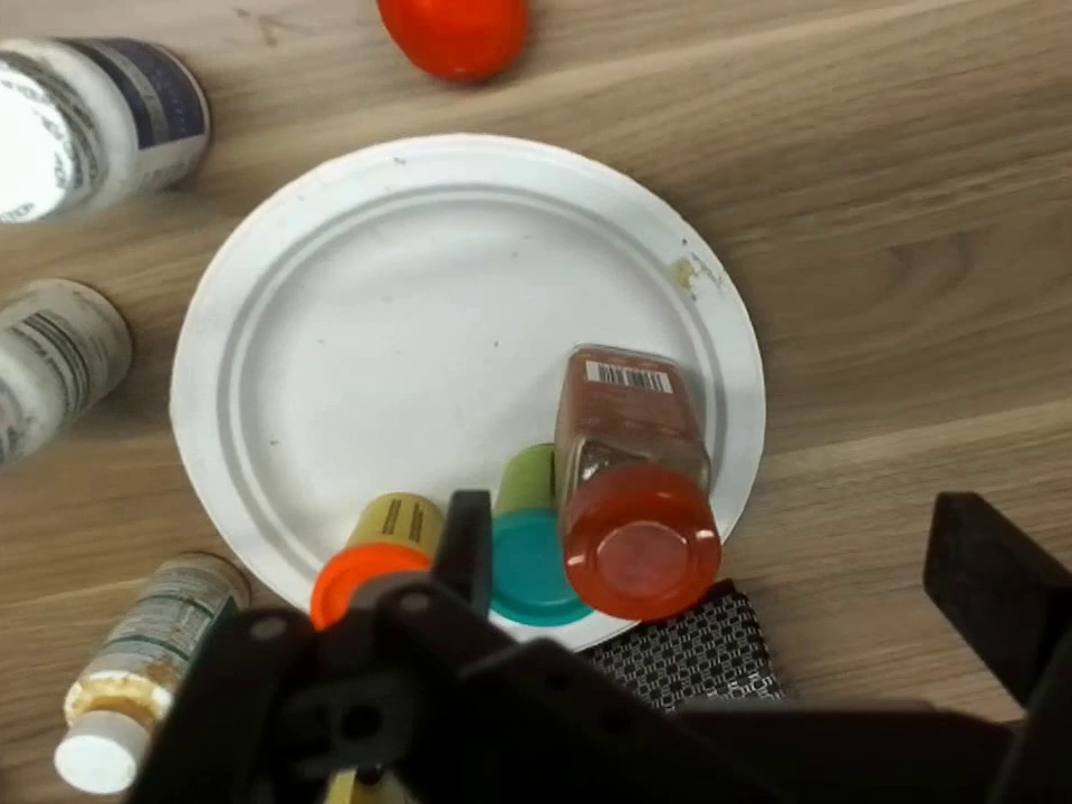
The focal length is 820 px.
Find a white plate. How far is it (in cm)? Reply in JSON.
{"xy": [365, 359], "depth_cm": 31.2}
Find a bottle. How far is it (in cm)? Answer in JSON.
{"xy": [629, 413], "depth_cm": 25.6}
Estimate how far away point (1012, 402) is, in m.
0.325
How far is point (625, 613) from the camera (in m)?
0.220
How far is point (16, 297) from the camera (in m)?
0.275
